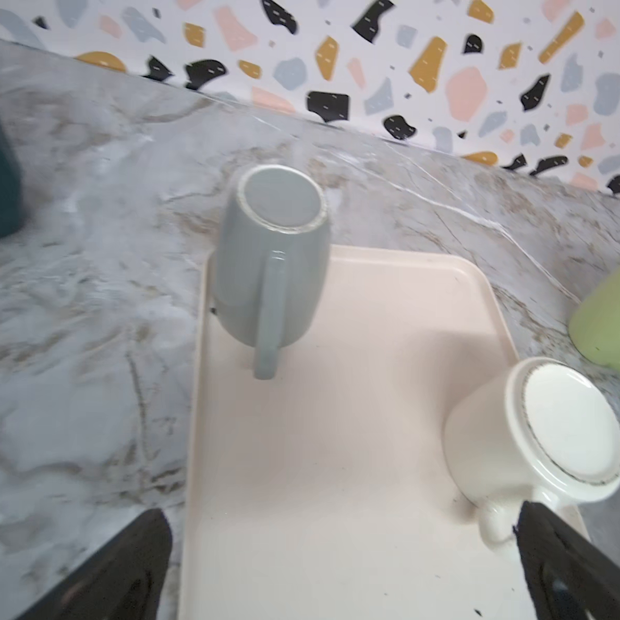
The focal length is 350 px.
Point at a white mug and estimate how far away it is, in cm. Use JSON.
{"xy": [531, 435], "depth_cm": 19.5}
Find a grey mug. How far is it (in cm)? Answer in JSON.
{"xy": [270, 257], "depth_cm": 19.3}
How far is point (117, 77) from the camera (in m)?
0.364
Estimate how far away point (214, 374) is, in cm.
24.4
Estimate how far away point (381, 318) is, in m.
0.306
